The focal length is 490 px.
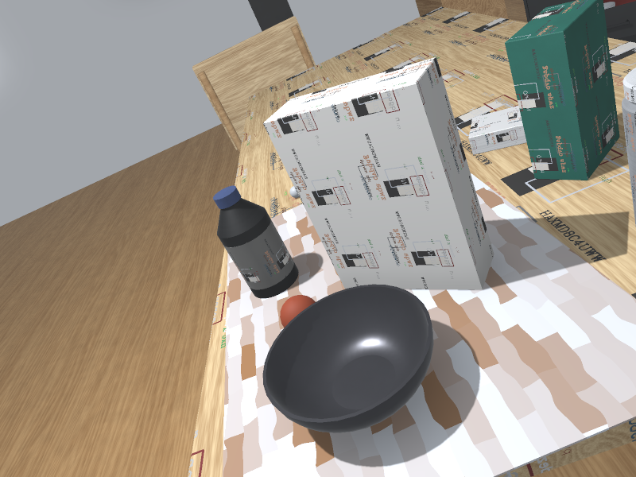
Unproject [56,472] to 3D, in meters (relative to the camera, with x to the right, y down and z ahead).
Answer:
(-0.844, 0.757, 1.587)

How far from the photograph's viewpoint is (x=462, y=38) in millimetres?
1242

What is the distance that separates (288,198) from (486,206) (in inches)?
14.61

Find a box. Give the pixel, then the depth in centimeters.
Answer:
(386, 180), 44.0 centimeters

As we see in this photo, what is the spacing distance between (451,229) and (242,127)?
5.200 feet

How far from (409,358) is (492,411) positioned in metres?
0.085

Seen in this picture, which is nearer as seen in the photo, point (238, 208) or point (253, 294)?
point (238, 208)

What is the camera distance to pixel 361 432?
1.287ft

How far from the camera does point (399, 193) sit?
0.442 metres

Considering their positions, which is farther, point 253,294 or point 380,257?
point 253,294

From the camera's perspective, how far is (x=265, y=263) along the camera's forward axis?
0.588 metres

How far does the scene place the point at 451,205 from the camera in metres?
0.425

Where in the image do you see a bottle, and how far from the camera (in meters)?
[254,244], 0.574 meters

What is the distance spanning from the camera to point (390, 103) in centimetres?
39.1

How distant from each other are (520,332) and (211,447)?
11.48 inches

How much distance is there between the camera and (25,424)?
6.219 ft

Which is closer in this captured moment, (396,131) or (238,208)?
(396,131)

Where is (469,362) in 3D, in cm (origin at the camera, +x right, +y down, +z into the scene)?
(12.5, 10.2, 40.6)

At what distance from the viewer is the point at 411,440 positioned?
14.52 inches
